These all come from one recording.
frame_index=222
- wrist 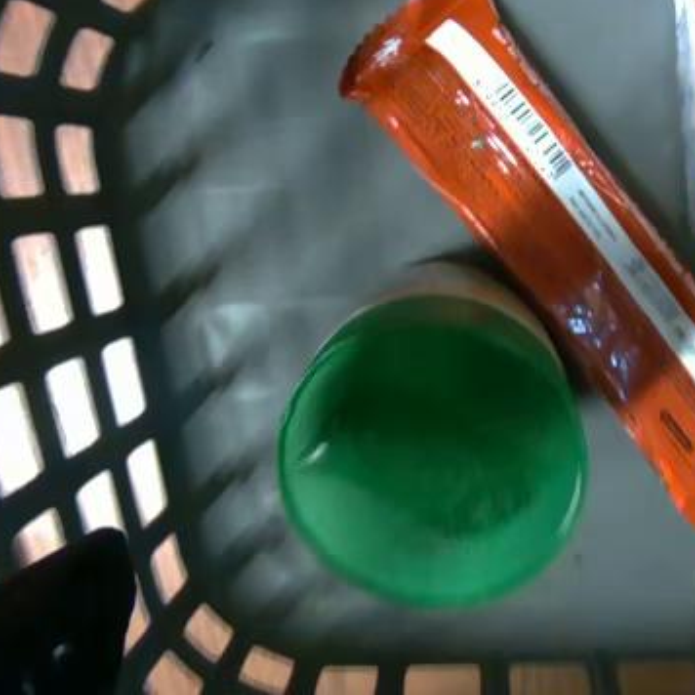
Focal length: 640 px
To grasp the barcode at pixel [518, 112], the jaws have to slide right.
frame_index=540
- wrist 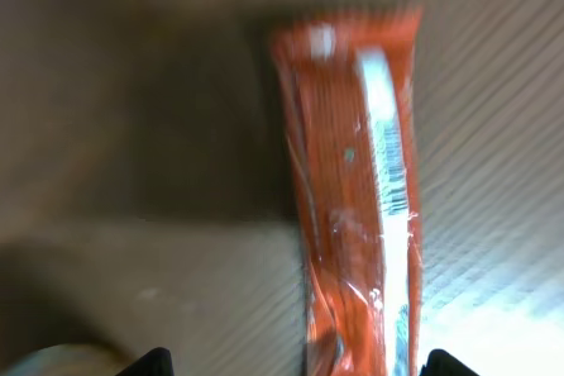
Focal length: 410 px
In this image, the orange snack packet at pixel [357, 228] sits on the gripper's right.
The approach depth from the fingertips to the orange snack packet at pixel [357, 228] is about 4.3 cm.
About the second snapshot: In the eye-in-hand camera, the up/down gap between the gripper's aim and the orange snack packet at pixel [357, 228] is 1.7 cm up.
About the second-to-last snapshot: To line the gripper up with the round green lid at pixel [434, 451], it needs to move 0.5 cm right.
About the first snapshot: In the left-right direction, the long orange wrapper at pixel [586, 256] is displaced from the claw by 5.0 cm right.
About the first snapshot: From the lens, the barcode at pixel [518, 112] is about 17.4 cm away.
